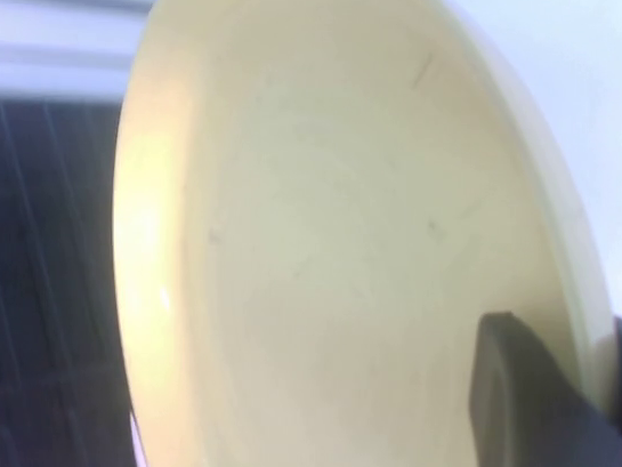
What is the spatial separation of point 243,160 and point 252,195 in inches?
0.45

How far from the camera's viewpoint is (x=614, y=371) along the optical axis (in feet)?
0.35

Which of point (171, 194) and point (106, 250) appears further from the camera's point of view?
point (106, 250)

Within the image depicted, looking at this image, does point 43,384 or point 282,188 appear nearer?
point 282,188

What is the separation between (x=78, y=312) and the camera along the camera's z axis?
0.44 metres

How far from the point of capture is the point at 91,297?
0.45 m

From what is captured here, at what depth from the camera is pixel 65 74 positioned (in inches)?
20.26

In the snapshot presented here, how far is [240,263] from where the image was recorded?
226mm

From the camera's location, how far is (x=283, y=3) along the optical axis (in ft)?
0.58

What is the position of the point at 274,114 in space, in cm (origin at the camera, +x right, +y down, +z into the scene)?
(-1.1, -3.5, 20.2)

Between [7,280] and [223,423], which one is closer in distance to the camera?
[223,423]

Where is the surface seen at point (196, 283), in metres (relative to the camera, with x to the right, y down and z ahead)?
(-0.041, 0.018, 0.244)

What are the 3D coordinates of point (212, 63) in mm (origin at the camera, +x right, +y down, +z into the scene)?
(-30, -51, 207)

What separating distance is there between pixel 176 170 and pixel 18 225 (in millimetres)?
254

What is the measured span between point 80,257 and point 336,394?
308 mm

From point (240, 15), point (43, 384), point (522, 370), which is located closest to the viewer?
point (522, 370)

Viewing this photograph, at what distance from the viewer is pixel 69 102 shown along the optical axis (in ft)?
1.69

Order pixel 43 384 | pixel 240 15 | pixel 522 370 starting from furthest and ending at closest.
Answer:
pixel 43 384 > pixel 240 15 > pixel 522 370

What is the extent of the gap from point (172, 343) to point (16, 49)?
314mm

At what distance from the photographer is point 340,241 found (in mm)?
193

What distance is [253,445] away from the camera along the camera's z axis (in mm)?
231

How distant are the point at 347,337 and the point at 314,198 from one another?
4.1cm

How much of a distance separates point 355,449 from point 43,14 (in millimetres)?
380
